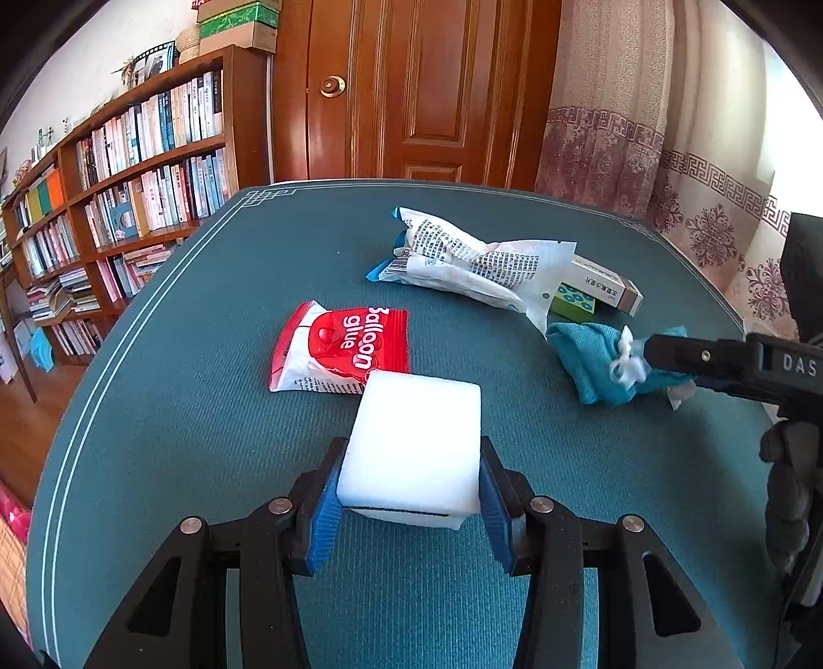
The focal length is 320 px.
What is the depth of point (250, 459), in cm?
13.5
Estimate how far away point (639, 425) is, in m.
0.162
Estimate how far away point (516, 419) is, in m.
0.162
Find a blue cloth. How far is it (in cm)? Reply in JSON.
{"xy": [587, 347], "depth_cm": 16.0}
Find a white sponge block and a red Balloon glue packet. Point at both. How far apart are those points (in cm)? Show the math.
White sponge block: at (412, 454), depth ≈ 10.2 cm
Red Balloon glue packet: at (324, 351), depth ≈ 15.4 cm
Difference in the image plane ≈ 5.7 cm
Depth difference = 15.4 - 10.2 = 5.2 cm
Distance = √(difference in the image plane² + depth difference²) = √(5.7² + 5.2²) = 7.7 cm
